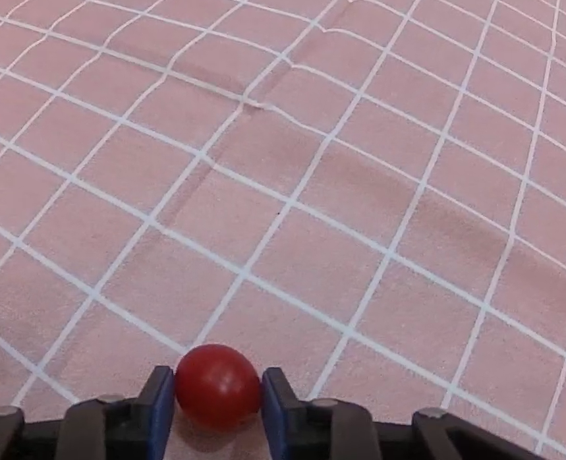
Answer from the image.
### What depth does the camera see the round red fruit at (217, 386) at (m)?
0.138 m

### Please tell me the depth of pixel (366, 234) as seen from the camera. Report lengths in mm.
200 mm

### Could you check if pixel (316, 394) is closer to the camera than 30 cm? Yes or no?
Yes

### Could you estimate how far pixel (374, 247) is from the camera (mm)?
198 mm

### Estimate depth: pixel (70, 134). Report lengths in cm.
21.8 cm

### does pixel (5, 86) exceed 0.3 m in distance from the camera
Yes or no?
No

